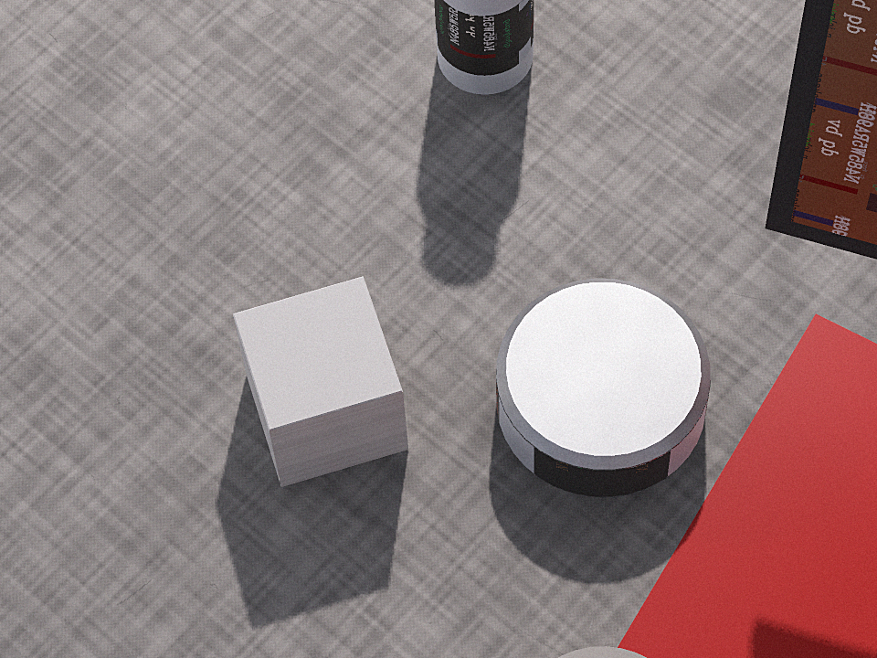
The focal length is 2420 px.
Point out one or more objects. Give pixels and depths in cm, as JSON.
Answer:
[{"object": "can", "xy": [602, 387], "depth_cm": 95.2}]

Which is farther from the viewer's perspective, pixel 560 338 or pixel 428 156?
pixel 428 156

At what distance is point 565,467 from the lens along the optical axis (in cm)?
94.6

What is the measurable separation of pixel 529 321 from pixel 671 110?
5.58 inches

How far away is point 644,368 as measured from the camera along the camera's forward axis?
0.96m

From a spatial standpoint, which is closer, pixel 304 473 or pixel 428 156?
pixel 304 473

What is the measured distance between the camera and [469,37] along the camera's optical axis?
1023 millimetres

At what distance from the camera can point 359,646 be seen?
942mm

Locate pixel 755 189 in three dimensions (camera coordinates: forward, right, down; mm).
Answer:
(1033, 135, -59)

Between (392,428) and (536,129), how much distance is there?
167 mm

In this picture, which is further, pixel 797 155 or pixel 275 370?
pixel 275 370

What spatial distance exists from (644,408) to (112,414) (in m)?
0.22

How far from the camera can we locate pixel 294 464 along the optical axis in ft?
3.15

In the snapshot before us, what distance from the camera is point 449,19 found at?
1020 mm

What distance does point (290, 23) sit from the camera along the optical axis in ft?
3.54

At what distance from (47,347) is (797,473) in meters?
0.31

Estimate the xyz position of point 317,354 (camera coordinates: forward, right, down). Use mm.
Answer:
(942, -47, 10)

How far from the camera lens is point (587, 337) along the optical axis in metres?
0.96
